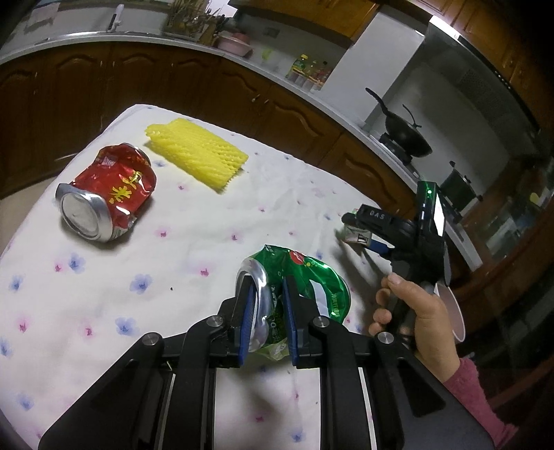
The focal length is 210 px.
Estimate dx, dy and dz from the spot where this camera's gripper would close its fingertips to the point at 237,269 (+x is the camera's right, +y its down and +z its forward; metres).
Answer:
(-0.028, 0.005, 0.069)

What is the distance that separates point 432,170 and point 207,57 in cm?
157.7

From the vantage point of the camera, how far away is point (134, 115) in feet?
0.94

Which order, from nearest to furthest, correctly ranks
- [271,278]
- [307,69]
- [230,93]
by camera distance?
[271,278] < [230,93] < [307,69]

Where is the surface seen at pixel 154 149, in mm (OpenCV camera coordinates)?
(-154, -108, 252)

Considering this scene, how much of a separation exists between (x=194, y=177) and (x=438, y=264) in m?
0.30

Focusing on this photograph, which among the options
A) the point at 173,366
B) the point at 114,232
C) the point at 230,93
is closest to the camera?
the point at 173,366

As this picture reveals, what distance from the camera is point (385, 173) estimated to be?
80.4cm

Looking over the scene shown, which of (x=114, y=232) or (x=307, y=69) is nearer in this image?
(x=114, y=232)

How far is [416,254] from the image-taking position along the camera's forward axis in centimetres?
18.8

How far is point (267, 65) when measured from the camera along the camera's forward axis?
1.32 meters

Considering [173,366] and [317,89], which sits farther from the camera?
[317,89]

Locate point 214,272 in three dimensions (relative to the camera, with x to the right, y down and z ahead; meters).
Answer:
(-0.047, 0.040, 0.185)

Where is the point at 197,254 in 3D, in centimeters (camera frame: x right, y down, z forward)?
(-6.3, 2.5, 18.8)

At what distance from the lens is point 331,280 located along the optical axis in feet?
0.41

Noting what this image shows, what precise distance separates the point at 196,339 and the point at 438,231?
25.4cm

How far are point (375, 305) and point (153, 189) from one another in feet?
1.03

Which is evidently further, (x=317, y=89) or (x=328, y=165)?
(x=317, y=89)

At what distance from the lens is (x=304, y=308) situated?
0.09 m

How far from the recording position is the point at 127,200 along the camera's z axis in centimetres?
15.9

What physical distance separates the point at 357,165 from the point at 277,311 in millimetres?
913

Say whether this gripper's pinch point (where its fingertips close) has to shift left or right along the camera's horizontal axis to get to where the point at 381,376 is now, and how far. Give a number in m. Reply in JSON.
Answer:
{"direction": "right", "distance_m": 0.037}

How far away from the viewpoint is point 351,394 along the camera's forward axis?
40 millimetres

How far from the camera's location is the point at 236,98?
1.05m

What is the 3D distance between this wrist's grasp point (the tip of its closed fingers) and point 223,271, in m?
0.07

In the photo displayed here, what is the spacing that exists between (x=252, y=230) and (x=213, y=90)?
49.56 inches

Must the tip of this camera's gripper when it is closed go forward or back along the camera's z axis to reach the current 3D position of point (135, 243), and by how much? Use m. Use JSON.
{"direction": "forward", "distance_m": 0.031}
